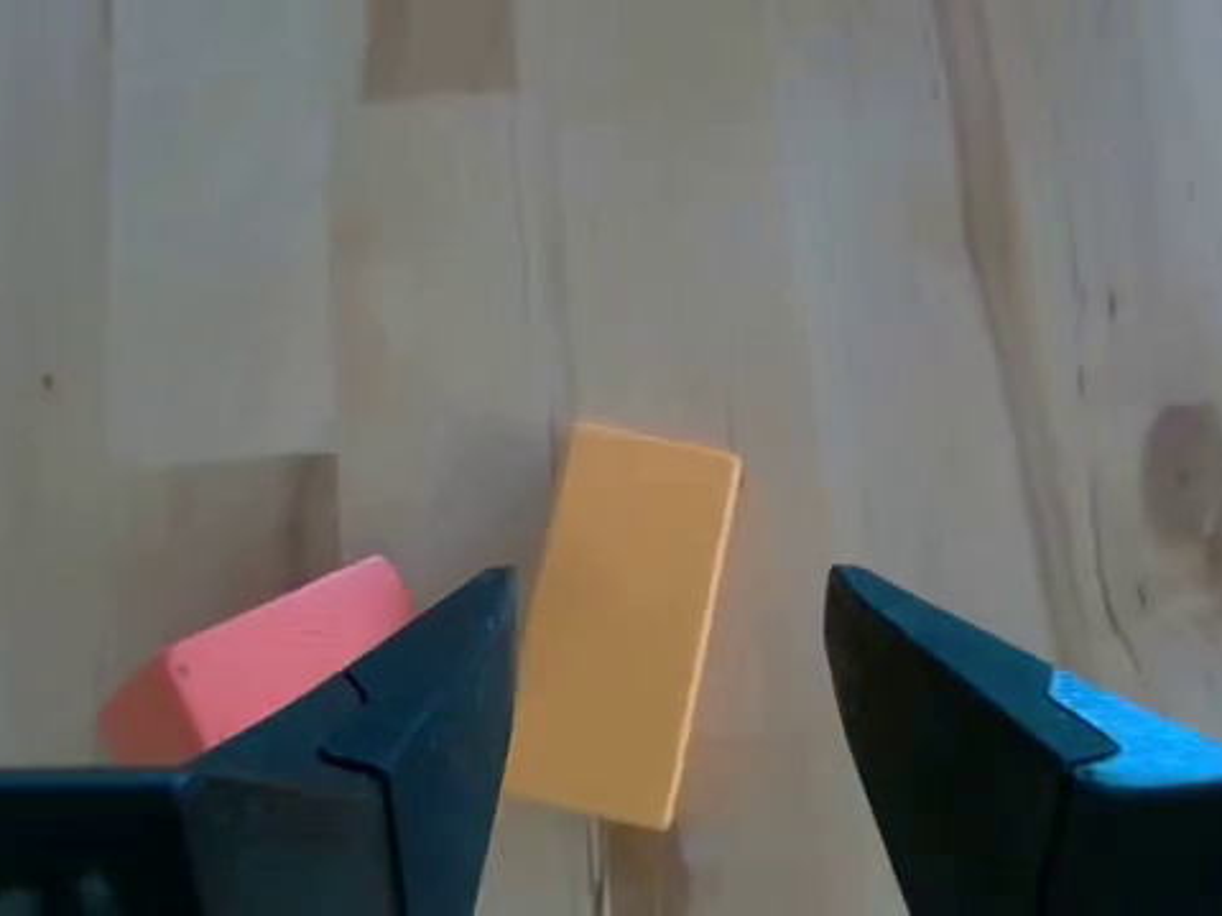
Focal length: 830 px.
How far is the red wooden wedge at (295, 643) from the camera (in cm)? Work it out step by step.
True size ≈ 5.6 cm
Opposite edges: (103, 740), (404, 589)
Apparent size = sqrt((404 - 103)^2 + (740 - 589)^2) = 337 px
Depth = focal length * true size / apparent size = 830 * 5.6 / 337 = 13.8 cm
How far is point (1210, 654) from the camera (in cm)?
14.4
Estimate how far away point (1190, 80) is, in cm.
16.1
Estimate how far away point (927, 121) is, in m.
0.161
